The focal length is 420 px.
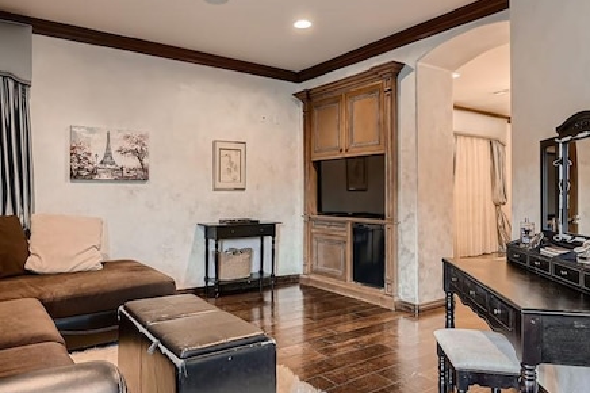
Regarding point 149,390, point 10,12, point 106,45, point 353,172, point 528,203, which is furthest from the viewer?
point 353,172

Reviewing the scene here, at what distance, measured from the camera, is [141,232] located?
4255 mm

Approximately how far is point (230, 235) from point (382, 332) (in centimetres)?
189

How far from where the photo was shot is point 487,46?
161 inches

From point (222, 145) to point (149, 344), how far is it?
3.16m

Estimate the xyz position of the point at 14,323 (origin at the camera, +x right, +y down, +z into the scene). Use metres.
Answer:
(-1.42, 0.64, 2.00)

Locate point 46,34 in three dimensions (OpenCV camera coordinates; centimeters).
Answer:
(-231, -150, 363)

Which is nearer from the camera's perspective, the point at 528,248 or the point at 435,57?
the point at 528,248

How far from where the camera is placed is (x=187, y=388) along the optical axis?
1762 mm

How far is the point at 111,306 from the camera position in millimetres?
2900

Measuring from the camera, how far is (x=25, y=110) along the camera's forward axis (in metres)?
3.48

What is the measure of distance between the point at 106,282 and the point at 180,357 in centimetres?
146

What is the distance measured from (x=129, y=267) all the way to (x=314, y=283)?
8.22 feet

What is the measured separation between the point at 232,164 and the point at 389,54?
2.09 meters

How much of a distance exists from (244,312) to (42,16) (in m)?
3.26

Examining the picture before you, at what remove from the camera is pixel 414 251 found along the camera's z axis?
4273 millimetres

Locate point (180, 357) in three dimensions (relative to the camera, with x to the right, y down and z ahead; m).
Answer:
(-0.49, 0.68, 1.77)

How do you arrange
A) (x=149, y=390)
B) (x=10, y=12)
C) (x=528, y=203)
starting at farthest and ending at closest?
(x=10, y=12) → (x=528, y=203) → (x=149, y=390)

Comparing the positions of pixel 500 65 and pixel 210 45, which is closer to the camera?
pixel 210 45

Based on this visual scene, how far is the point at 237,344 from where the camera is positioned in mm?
1915

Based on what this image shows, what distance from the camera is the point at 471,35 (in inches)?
149

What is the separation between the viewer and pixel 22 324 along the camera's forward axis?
1989 millimetres

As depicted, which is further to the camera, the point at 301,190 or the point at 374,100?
the point at 301,190
